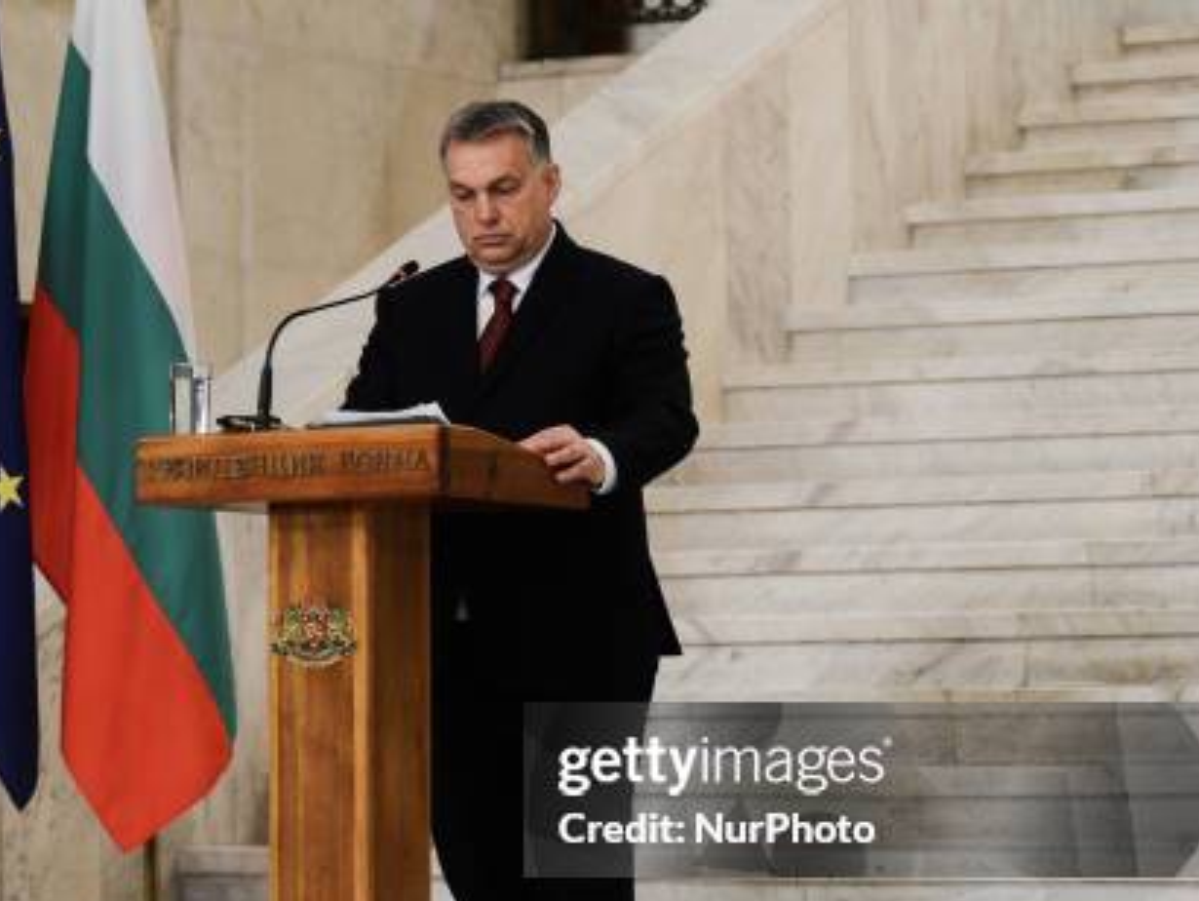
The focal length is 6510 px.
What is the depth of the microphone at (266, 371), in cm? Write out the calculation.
Edge pixels: (409, 260), (254, 431)
Actual size across the view ~ 33.7 cm
Apparent size = sqrt((409 - 254)**2 + (431 - 260)**2) = 231 px
Depth = focal length * actual size / apparent size = 6510 * 33.7 / 231 = 949.7 cm
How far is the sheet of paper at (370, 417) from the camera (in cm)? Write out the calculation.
Edge pixels: (308, 423), (449, 419)
Actual size across the view ~ 20.0 cm
Apparent size = sqrt((449 - 308)**2 + (423 - 419)**2) = 141 px
Depth = focal length * actual size / apparent size = 6510 * 20.0 / 141 = 923.4 cm
